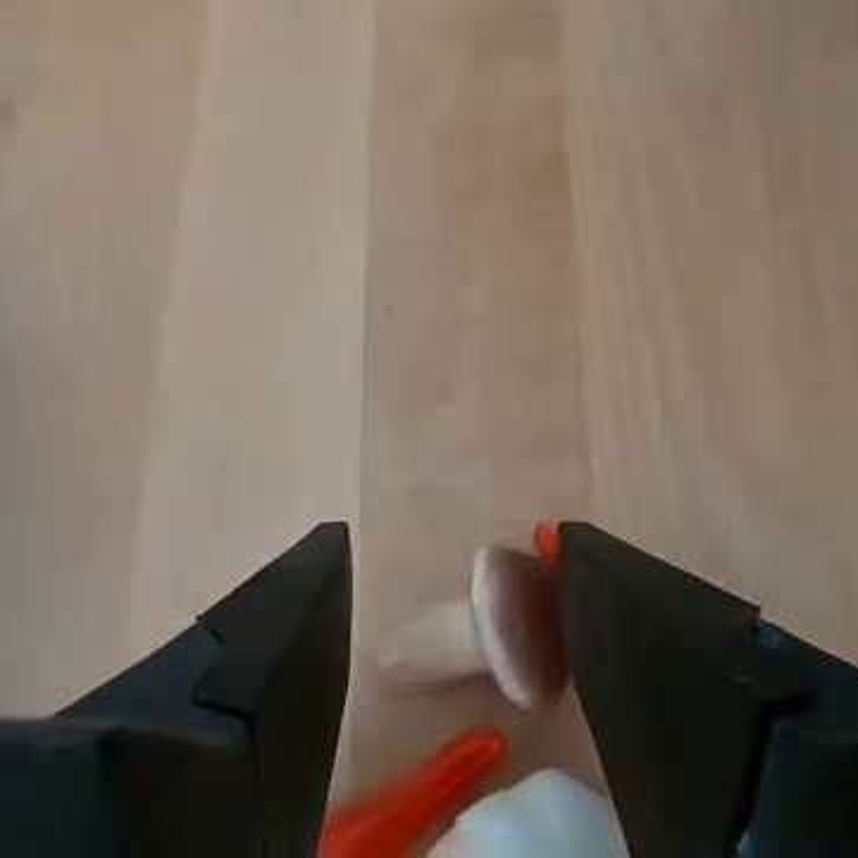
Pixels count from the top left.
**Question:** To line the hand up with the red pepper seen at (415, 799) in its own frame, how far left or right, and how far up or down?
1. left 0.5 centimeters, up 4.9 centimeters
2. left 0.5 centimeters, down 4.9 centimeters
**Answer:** 2.

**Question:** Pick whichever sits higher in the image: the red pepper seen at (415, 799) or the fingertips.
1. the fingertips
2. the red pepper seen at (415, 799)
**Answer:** 1.

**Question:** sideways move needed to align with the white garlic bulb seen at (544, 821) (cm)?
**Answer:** right 1.5 centimeters

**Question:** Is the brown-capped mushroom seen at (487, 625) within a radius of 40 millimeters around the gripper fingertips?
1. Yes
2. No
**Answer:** 1.

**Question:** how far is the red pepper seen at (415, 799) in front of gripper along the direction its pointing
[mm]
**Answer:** 7 millimeters

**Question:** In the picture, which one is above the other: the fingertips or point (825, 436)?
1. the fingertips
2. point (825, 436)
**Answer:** 2.

